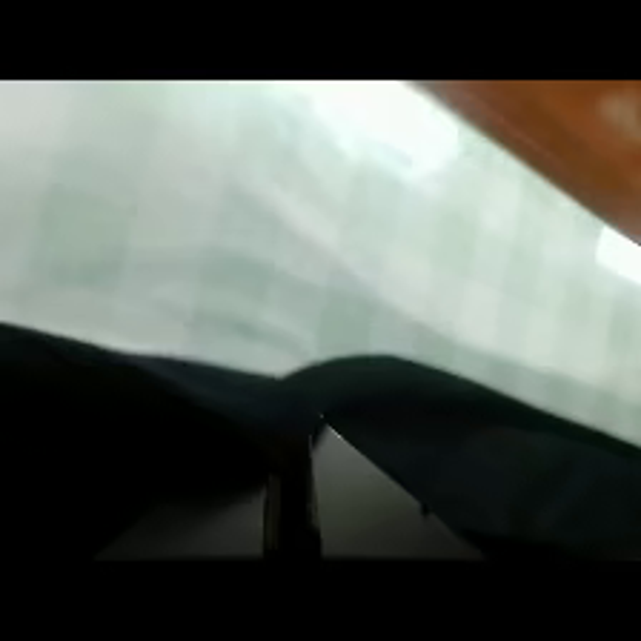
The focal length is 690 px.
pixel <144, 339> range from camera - 11.9 inches
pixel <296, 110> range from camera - 13.8 inches
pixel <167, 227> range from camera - 12.1 inches
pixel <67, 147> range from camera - 11.0 inches
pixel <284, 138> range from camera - 13.6 inches
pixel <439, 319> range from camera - 16.7 inches
